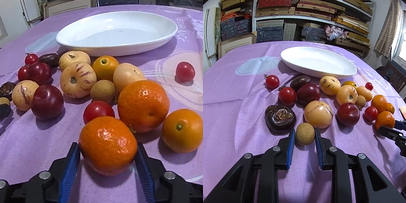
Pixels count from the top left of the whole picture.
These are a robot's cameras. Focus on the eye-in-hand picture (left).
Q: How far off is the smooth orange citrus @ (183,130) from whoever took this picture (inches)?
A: 4.0 in
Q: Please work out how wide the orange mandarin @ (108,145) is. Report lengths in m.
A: 0.039 m
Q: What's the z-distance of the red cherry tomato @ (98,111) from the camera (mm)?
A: 134 mm
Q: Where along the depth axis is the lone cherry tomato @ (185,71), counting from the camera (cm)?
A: 17.3 cm
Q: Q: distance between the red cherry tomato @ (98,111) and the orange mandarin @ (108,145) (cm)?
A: 4.3 cm
